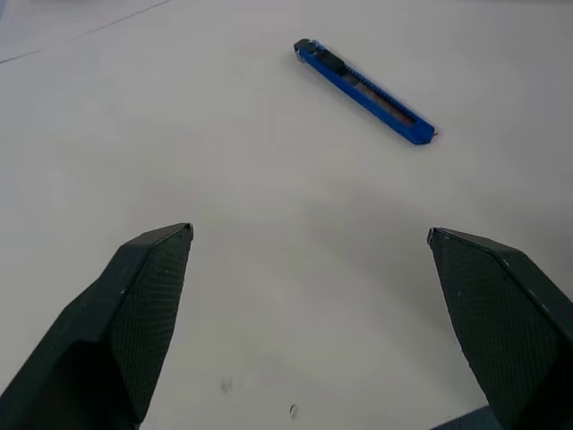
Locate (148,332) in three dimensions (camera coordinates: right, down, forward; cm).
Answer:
(-2.8, 2.3, 7.0)

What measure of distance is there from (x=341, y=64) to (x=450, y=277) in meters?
0.180

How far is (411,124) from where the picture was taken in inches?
7.65

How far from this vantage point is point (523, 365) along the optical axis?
0.210 feet

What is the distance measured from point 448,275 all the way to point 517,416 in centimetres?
3.6

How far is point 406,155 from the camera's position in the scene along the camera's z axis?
0.183 metres

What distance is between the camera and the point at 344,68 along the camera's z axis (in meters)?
0.229

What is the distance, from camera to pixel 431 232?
105 mm

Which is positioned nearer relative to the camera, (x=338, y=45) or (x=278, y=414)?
(x=278, y=414)

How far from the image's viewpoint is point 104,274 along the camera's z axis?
0.067 metres

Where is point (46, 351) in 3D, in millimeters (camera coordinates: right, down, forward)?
(-39, 22, 57)

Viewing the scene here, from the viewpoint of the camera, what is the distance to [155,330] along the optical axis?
2.90 inches

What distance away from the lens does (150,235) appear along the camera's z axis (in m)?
0.087

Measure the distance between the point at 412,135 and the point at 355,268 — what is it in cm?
8.5

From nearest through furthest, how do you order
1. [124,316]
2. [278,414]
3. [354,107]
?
1. [124,316]
2. [278,414]
3. [354,107]

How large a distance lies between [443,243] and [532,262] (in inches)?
1.04

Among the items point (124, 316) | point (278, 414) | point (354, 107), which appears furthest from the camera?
point (354, 107)

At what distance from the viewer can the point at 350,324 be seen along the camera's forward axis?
0.135 meters

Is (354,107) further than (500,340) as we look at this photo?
Yes

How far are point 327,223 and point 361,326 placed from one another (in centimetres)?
5.2

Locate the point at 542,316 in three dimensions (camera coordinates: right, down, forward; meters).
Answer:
(0.044, 0.018, 0.060)

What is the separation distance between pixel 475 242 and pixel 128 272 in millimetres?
77

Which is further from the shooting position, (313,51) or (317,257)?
(313,51)
